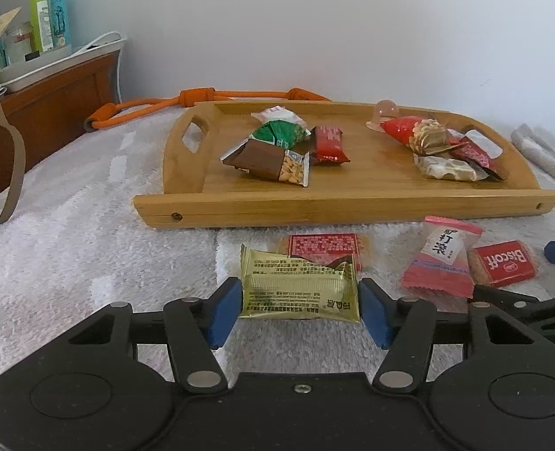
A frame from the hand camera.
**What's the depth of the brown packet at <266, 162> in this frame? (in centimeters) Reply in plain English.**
The estimated depth of the brown packet at <266, 162> from the camera is 26.8 centimeters.

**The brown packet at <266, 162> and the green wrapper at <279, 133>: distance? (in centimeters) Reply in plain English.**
As the crow flies, the brown packet at <266, 162> to the green wrapper at <279, 133> is 6.1 centimeters.

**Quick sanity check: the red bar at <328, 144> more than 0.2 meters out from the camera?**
yes

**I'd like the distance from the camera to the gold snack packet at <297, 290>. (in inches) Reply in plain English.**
Looking through the camera, the gold snack packet at <297, 290> is about 6.1 inches away.

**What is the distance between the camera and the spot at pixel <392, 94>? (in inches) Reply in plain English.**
Looking through the camera, the spot at pixel <392, 94> is about 19.5 inches away.

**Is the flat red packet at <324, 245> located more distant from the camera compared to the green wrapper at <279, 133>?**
no

